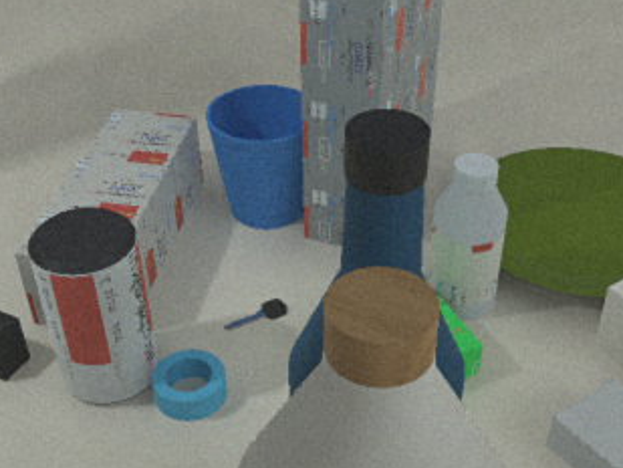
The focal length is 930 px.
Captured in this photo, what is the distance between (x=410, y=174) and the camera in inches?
12.66

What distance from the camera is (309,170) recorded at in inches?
28.78

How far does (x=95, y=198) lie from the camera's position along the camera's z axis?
0.70m

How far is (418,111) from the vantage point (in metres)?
0.80

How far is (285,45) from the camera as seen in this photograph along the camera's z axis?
105.4 cm

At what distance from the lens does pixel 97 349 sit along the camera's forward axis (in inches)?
23.34

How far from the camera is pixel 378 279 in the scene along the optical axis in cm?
24.7

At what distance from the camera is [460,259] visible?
65.6 centimetres

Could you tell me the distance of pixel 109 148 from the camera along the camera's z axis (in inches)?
29.95
